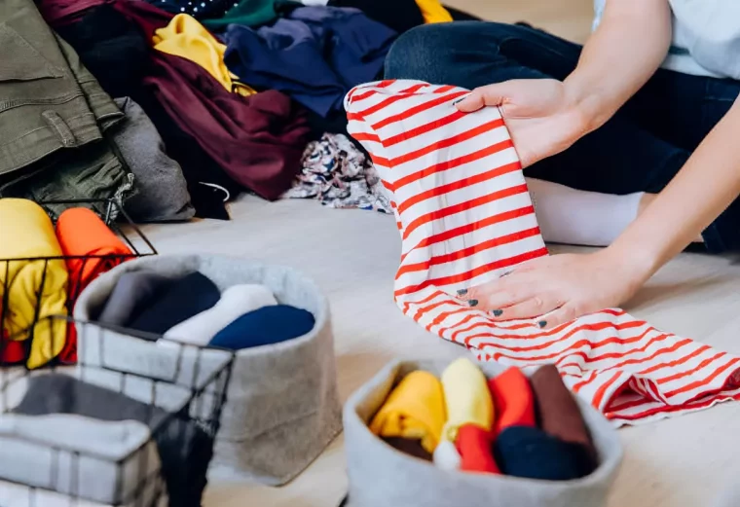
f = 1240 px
the fabric storage bin at x=262, y=376 real width	24.1 cm
the folded clothing pile at x=489, y=422 length	19.1 cm
the orange folded garment at x=86, y=258/the fabric storage bin at x=262, y=376 farther from lens	The orange folded garment
the orange folded garment at x=86, y=258_width	7.9 cm
